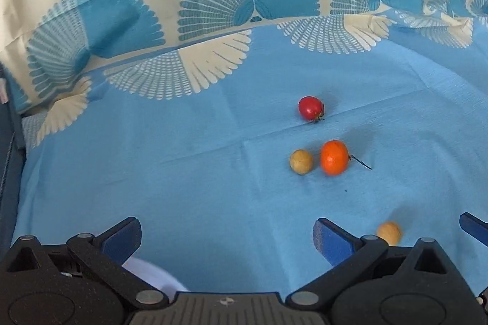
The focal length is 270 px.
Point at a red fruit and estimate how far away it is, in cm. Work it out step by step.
Location: (311, 108)
Edge pixels: (298, 111), (324, 105)
Apparent size = sqrt((324 - 298)**2 + (111 - 105)**2) = 27 px
Physical size ~ 3.3 cm
Depth = focal length * physical size / apparent size = 270 * 3.3 / 27 = 33.0 cm
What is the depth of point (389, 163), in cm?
26.9
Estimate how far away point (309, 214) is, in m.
0.26
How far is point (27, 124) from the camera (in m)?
0.39
